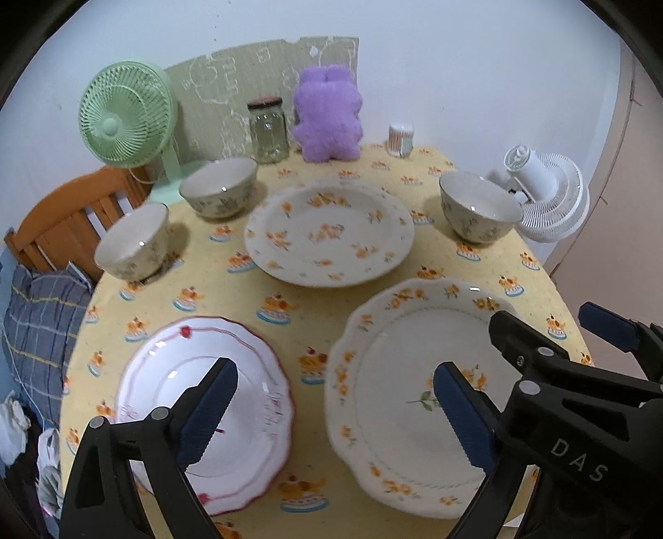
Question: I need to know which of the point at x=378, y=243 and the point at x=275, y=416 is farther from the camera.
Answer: The point at x=378, y=243

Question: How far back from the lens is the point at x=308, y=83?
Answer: 39.2cm

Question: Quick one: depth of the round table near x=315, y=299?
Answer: 27.0cm

